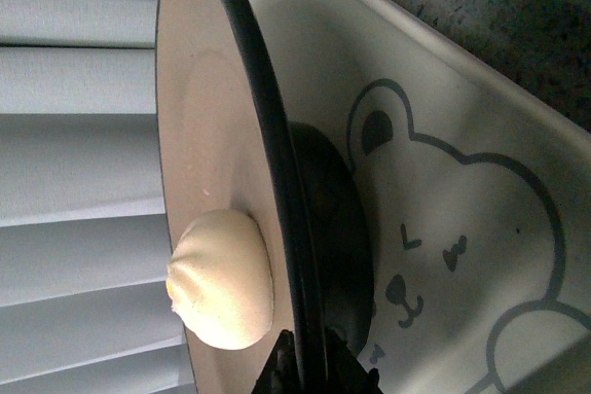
The breadth of the bun is about 4.3 cm.
The plate seen at x=199, y=131 and the bun seen at x=223, y=277 are 8.5 cm apart.
The plate lies at roughly 20.1 cm from the camera.
